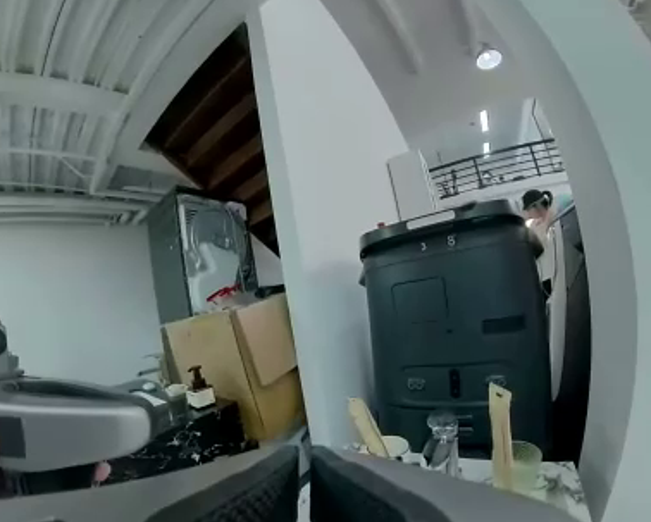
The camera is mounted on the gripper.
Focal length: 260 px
Query: How far apart, point to point, are the spot at pixel (419, 142) and the spot at pixel (133, 274)? Report lengths in feet. Round it. Leave out the unit.
Result: 19
Query: Tell me how far into the scene the spot at pixel (240, 136) sits, measured from the camera. Report lengths in feet. Round it. Leave out the unit.
Result: 6
Query: Range to the spot at pixel (81, 290)? Report lengths in feet. Round it. Leave out the unit.
Result: 7
Query: checking depth order, the spot at pixel (419, 142) or the spot at pixel (78, 178) nearer the camera?
Result: spot at pixel (78, 178)
Query: What is the distance between the camera and the spot at pixel (133, 274)? Report lengths in feet. Round it. Leave out the unit.
Result: 9
Query: Tell me the distance from the camera to the spot at pixel (92, 271). Report lengths in feet. Round it. Leave out the unit.
Result: 8
